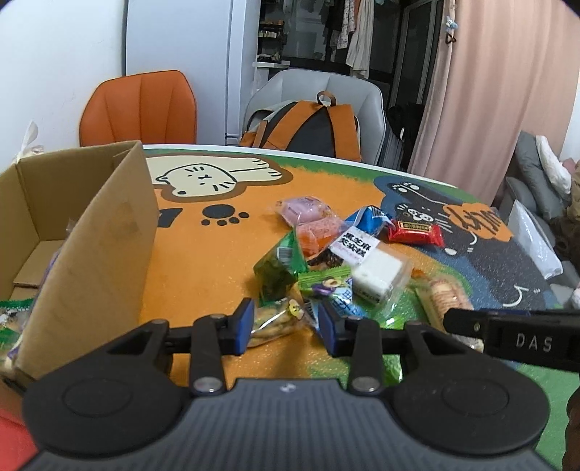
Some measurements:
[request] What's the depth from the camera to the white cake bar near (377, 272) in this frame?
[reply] The white cake bar near (377, 272) sits about 20.9 cm away.
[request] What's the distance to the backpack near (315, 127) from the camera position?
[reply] I'd say 72.2 cm.
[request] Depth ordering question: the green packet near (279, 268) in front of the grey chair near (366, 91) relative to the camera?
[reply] Yes.
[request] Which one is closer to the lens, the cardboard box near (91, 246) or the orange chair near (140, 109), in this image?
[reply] The nearer one is the cardboard box.
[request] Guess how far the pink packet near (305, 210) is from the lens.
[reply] I'd say 26.9 cm.
